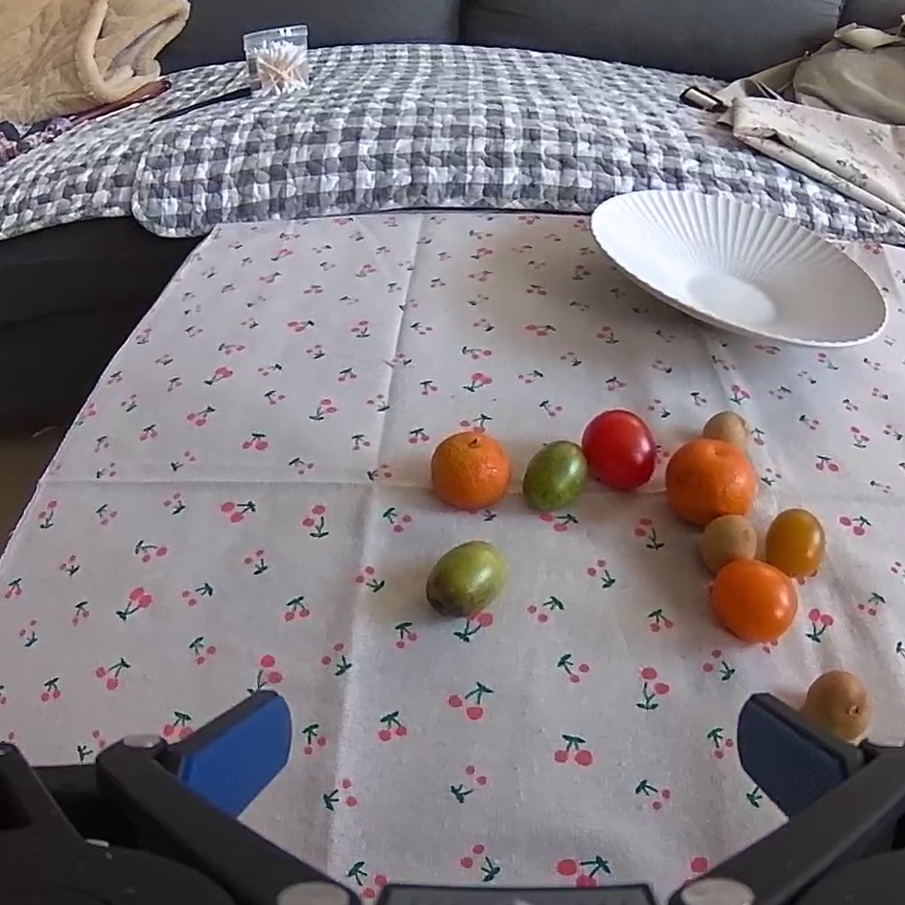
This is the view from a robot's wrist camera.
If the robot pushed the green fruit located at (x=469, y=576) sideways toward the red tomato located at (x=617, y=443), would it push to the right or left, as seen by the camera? right
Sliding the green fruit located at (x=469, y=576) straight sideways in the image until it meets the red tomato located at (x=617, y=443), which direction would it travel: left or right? right
